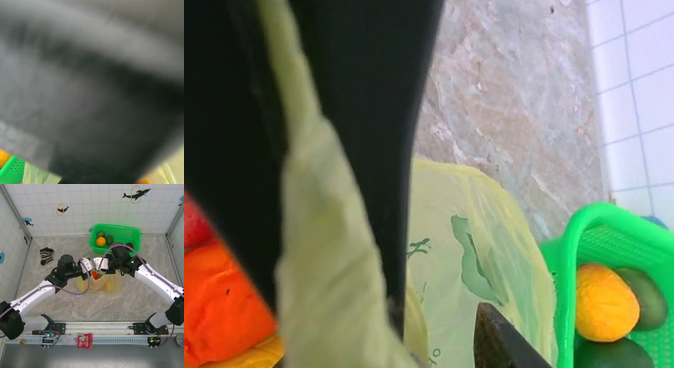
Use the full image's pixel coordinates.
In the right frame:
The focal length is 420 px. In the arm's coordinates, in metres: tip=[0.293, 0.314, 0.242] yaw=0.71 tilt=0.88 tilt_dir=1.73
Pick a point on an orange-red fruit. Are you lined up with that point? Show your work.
Orange-red fruit: at (207, 308)
Going straight down, the gripper lands at: (251, 301)
Offset right in the image ≈ -0.023 m
Offset up in the image ≈ -0.002 m
Image right, in the arm's axes = (cos(yaw), sin(yaw)) = (cos(0.71), sin(0.71)) = (0.758, 0.652)
Image up, in the arm's axes = (-sin(yaw), cos(yaw)) = (-0.652, 0.758)
Move = offset right · image right + offset up · image up = -0.023 · (0.758, 0.652) + (-0.002) · (-0.652, 0.758) = (-0.016, -0.017) m
Target = tip + move = (0.293, 0.314) + (-0.016, -0.017) = (0.277, 0.297) m
Length of the move = √((-0.016)² + (-0.017)²) = 0.023 m
Lined up (within 0.02 m)? 0.023 ≥ 0.02, so no
